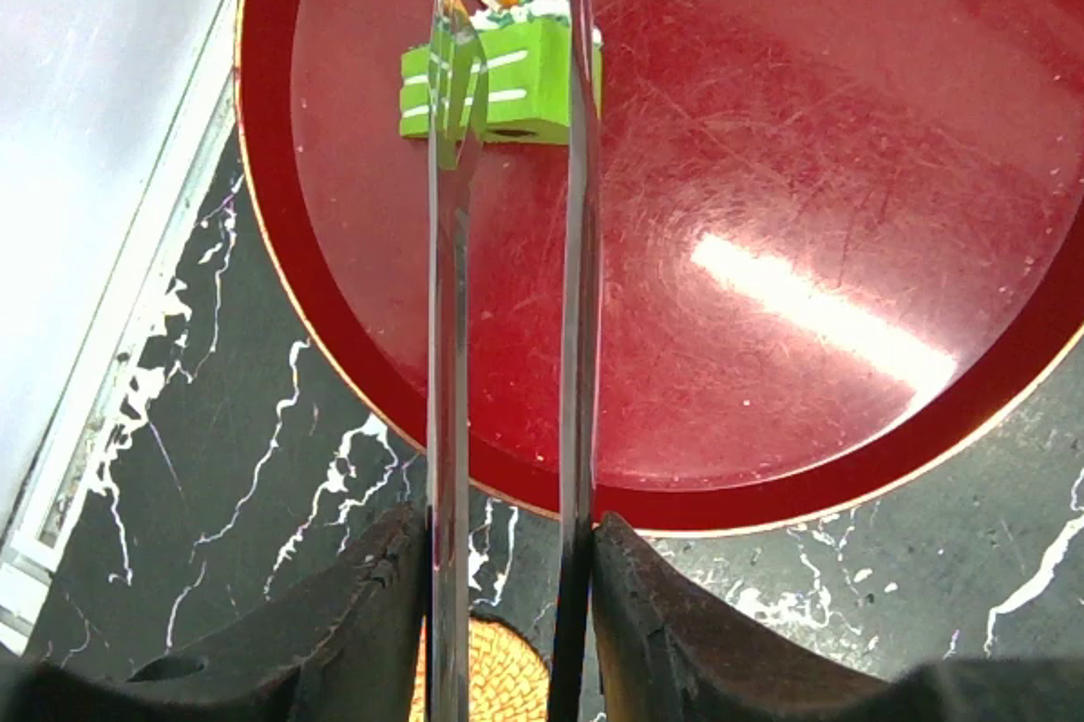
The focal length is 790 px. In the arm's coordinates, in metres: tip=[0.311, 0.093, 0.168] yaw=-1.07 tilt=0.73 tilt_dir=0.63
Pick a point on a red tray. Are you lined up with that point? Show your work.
Red tray: pixel (885, 151)
Where the gripper would land if lowered vertically: (556, 416)
Gap right in the picture ≈ 0.113 m
Gap up in the picture ≈ 0.094 m
Picture right, in the arm's axes = (cos(yaw), sin(yaw)) = (cos(-1.07), sin(-1.07)) = (0.480, -0.877)
Picture up, in the arm's axes = (-sin(yaw), cos(yaw)) = (0.877, 0.480)
Move = gap right * picture right + gap up * picture up = 0.113 * (0.480, -0.877) + 0.094 * (0.877, 0.480) = (0.137, -0.054) m
New position = tip + move = (0.311, 0.093) + (0.137, -0.054) = (0.448, 0.039) m
Length of the move = sqrt(0.137^2 + (-0.054)^2) = 0.147 m
Lined up (within 0.02 m)? 0.147 >= 0.02, so no
